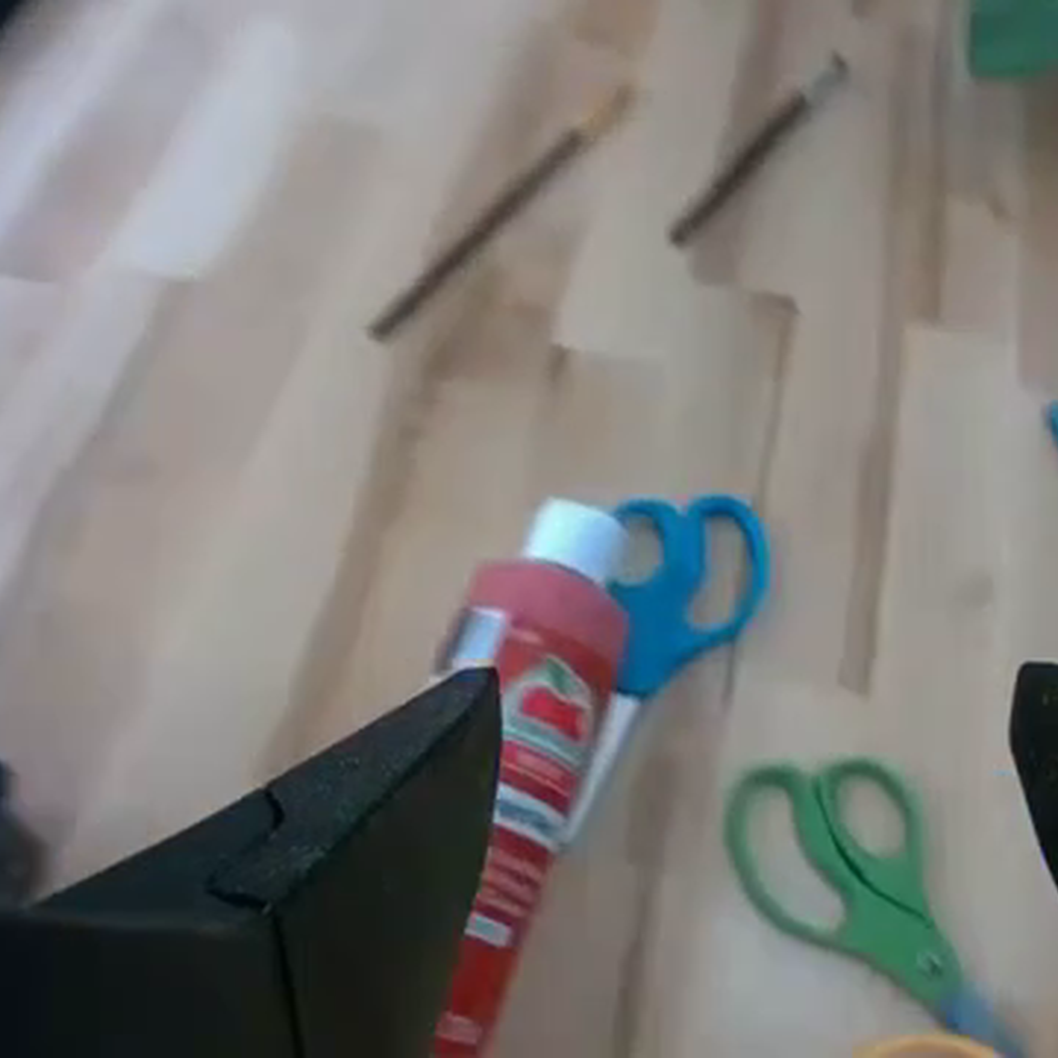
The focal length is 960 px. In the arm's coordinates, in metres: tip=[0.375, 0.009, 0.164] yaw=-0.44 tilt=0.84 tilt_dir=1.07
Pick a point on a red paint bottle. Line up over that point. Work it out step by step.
Red paint bottle: pixel (542, 618)
Where the gripper would land: (671, 903)
Offset right in the image: about -0.038 m
Offset up in the image: about 0.065 m
Image right, in the arm's axes = (cos(yaw), sin(yaw)) = (cos(-0.44), sin(-0.44)) = (0.905, -0.426)
Image up, in the arm's axes = (-sin(yaw), cos(yaw)) = (0.426, 0.905)
Move = offset right * image right + offset up * image up = -0.038 * (0.905, -0.426) + 0.065 * (0.426, 0.905) = (-0.007, 0.075) m
Goal = tip + move = (0.375, 0.009) + (-0.007, 0.075) = (0.368, 0.084) m
Length of the move = sqrt((-0.007)^2 + 0.075^2) = 0.075 m
Lined up before the move (within 0.02 m)? 0.075 >= 0.02, so no
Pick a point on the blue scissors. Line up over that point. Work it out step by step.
Blue scissors: pixel (674, 642)
Where the gripper would land: (671, 903)
Offset right in the image: about 0.000 m
Offset up in the image: about 0.076 m
Image right, in the arm's axes = (cos(yaw), sin(yaw)) = (cos(-0.44), sin(-0.44)) = (0.905, -0.426)
Image up, in the arm's axes = (-sin(yaw), cos(yaw)) = (0.426, 0.905)
Move = offset right * image right + offset up * image up = 0.000 * (0.905, -0.426) + 0.076 * (0.426, 0.905) = (0.032, 0.069) m
Goal = tip + move = (0.375, 0.009) + (0.032, 0.069) = (0.407, 0.078) m
Length of the move = sqrt(0.032^2 + 0.069^2) = 0.076 m
Lined up before the move (within 0.02 m)? 0.076 >= 0.02, so no
